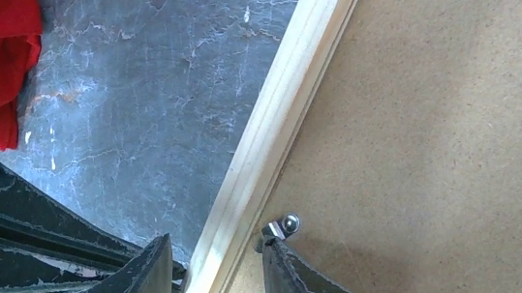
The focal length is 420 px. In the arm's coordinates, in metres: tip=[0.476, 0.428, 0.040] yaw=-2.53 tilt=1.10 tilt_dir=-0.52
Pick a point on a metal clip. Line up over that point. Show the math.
Metal clip: at (280, 228)
Going straight down, the gripper lands at: (239, 243)
Error right in the image ≈ 0.014 m
Error up in the image ≈ 0.006 m
Image right, in the arm's axes = (cos(yaw), sin(yaw)) = (cos(-2.53), sin(-2.53)) = (-0.819, -0.574)
Image up, in the arm's axes = (-sin(yaw), cos(yaw)) = (0.574, -0.819)
Move = error right × image right + error up × image up = 0.014 × (-0.819, -0.574) + 0.006 × (0.574, -0.819) = (-0.008, -0.013) m
Goal = tip + move = (0.476, 0.428) + (-0.008, -0.013) = (0.468, 0.415) m
Distance to move = √((-0.008)² + (-0.013)²) = 0.015 m
Lined up already (within 0.02 m)? 0.015 < 0.02, so yes
